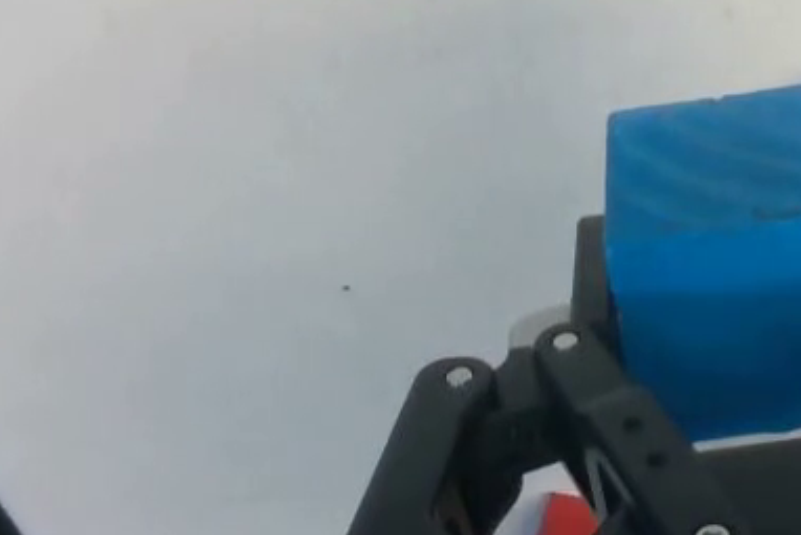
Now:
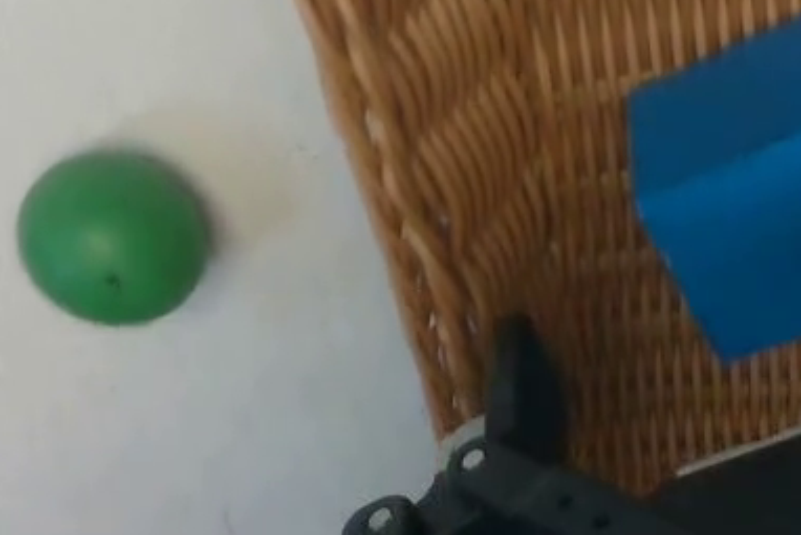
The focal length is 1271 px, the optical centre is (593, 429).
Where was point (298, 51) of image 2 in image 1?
out of view
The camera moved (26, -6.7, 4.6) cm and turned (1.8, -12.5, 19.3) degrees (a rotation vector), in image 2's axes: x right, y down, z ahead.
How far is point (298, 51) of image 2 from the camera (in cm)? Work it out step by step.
Same point in image 1: out of view, so can't triangulate
Estimated depth: about 31.4 cm
